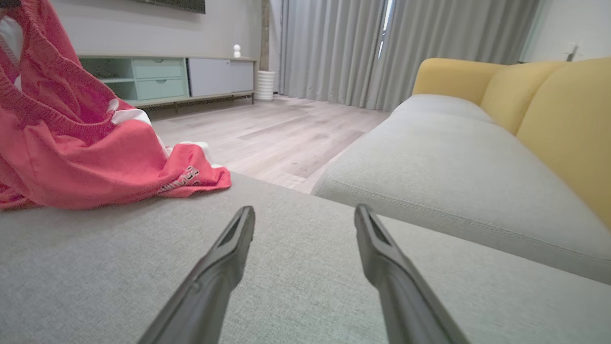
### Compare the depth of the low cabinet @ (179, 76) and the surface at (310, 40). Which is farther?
I think the surface at (310, 40).

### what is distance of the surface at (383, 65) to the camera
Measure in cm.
330.9 centimetres.

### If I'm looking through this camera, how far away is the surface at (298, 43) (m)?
That's 3.702 metres.

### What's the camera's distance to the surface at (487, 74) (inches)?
84.2 inches, roughly.

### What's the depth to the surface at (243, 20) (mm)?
It's roughly 3047 millimetres from the lens.

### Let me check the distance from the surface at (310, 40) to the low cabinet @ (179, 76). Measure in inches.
I get 84.4 inches.

